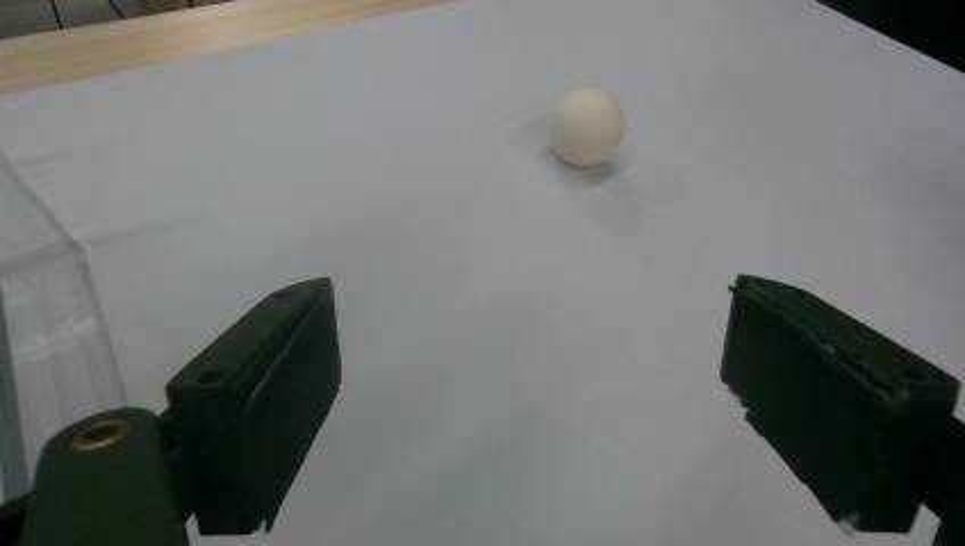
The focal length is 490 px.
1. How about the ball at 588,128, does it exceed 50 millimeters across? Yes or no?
No
